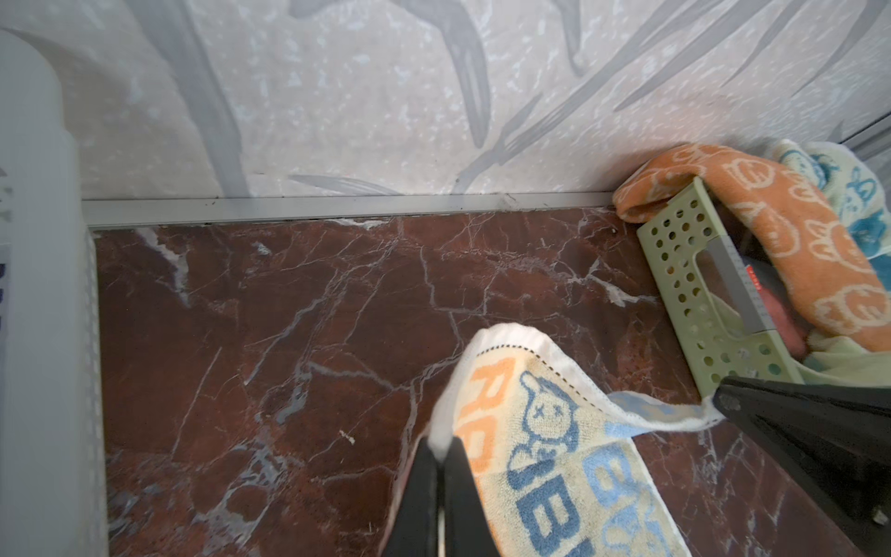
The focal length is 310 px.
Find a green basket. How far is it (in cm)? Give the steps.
Position in the image: (731, 343)
Edge pixels: (671, 320), (750, 279)
Size in pixels = √((750 - 671)² + (320 - 279)²) = 89 px
Physical size ≈ 7.9 cm
Depth = focal length · physical size / size in pixels = 310 · 7.9 / 89 = 27.5 cm
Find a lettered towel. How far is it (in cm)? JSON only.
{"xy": [571, 497], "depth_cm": 21.3}
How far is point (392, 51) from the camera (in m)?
0.20
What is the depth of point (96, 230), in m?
0.21
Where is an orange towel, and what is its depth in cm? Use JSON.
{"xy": [787, 235], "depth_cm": 27.7}
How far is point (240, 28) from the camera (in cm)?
17.1
